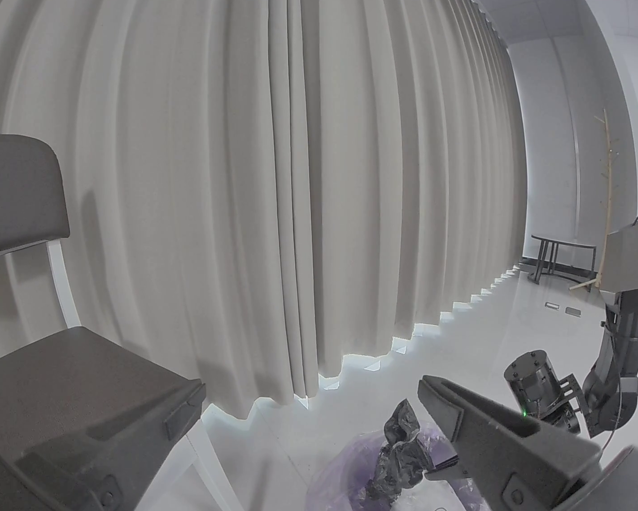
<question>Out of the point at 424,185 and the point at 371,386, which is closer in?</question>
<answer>the point at 371,386</answer>
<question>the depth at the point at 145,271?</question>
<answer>approx. 16.7 in</answer>
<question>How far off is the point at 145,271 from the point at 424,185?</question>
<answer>approx. 38.8 in</answer>
